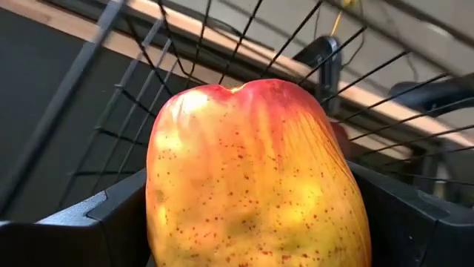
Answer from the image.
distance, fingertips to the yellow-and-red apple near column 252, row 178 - 4.6cm
